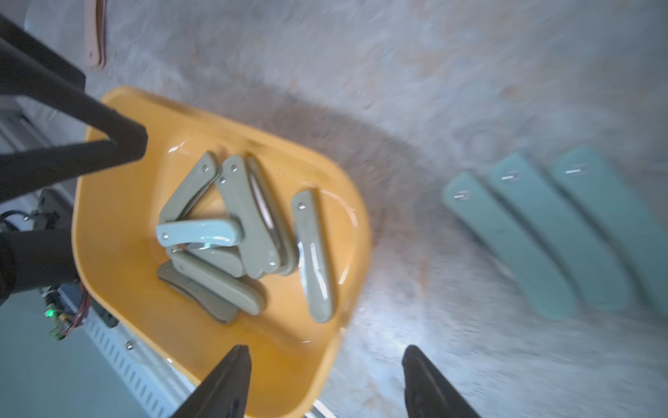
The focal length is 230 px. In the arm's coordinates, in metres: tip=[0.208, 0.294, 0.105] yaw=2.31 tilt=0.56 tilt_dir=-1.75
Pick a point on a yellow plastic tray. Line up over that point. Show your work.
Yellow plastic tray: pixel (121, 195)
Where the gripper would land: (369, 284)
Offset right in the picture ≈ -0.231 m
Offset up in the picture ≈ 0.067 m
Picture right, in the arm's axes = (cos(yaw), sin(yaw)) = (cos(2.31), sin(2.31)) = (-0.674, 0.739)
Picture up, in the arm's axes = (-sin(yaw), cos(yaw)) = (-0.739, -0.674)
Move = offset right * picture right + offset up * picture up = -0.231 * (-0.674, 0.739) + 0.067 * (-0.739, -0.674) = (0.106, -0.216) m
Target = tip + move = (0.208, 0.294) + (0.106, -0.216) = (0.314, 0.078) m
Length of the move = sqrt(0.106^2 + (-0.216)^2) = 0.241 m
Lined up already (within 0.02 m)? 0.241 >= 0.02, so no
